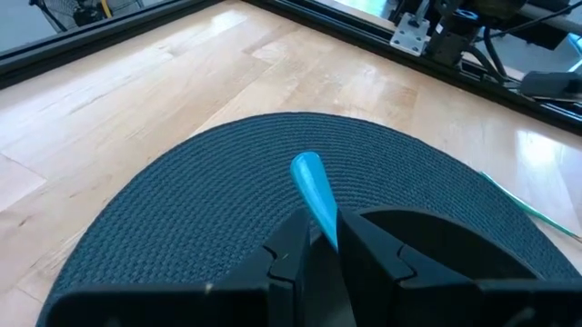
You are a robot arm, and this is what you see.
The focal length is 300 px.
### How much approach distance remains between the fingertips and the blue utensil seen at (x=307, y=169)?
2.3 cm

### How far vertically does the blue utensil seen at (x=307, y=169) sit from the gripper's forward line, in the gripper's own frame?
up: 1.1 cm

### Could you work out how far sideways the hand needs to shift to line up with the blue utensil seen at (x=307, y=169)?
left: 0.4 cm

